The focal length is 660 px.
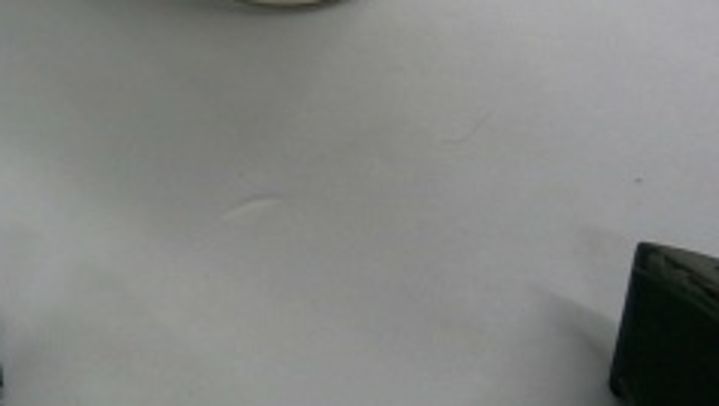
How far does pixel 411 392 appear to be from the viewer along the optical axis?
0.323ft

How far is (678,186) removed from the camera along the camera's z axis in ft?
0.40

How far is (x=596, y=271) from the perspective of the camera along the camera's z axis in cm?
11.3

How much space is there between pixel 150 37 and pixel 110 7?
1.1cm

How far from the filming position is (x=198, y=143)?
0.11m

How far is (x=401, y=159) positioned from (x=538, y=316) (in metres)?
0.03

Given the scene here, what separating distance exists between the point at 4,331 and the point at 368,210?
61mm

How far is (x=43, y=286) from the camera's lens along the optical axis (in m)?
0.10

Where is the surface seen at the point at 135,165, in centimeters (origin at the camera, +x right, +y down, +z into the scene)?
(-3.8, -0.7, 10.9)

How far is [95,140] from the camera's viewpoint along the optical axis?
4.34 inches

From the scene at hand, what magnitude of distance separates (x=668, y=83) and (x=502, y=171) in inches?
1.54

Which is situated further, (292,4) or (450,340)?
(292,4)

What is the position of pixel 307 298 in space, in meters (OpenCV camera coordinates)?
(-0.008, 0.015, 0.103)

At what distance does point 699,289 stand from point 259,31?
85 millimetres

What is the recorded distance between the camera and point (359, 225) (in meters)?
0.11

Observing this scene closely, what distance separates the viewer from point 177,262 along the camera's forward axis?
0.10 meters

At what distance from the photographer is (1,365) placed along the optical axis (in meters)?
0.09

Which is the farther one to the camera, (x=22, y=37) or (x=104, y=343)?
(x=22, y=37)

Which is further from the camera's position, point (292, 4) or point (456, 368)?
point (292, 4)

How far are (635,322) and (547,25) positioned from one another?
2.78 inches

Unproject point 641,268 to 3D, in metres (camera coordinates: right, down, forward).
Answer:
(0.033, 0.008, 0.085)
